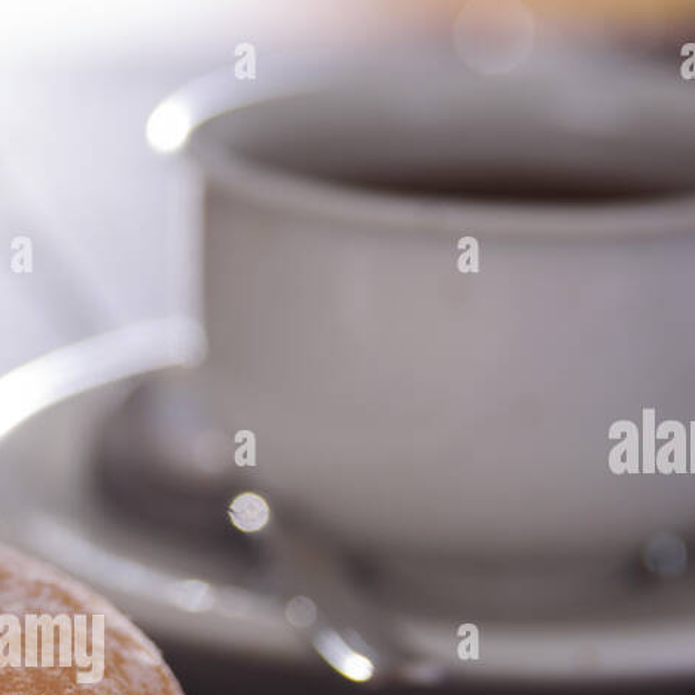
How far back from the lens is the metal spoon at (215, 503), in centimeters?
43.2
